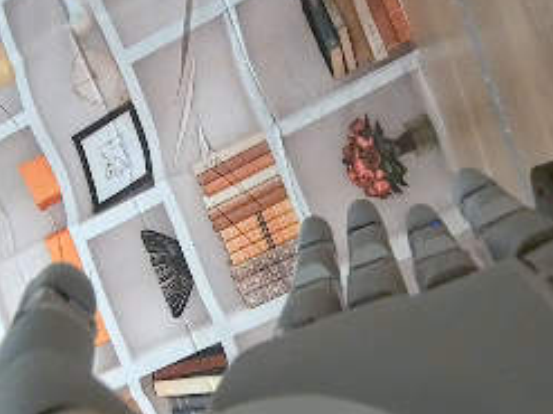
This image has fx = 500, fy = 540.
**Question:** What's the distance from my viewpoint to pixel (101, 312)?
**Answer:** Roughly 68.9 cm

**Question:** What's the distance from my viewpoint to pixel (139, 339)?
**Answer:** Roughly 67.9 cm

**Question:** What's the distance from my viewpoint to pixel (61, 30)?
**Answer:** Roughly 65.4 cm

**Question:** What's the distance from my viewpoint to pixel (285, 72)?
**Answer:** Roughly 61.2 cm

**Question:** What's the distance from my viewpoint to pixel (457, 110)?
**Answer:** Roughly 46.1 cm

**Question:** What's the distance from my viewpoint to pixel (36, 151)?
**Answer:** Roughly 68.5 cm

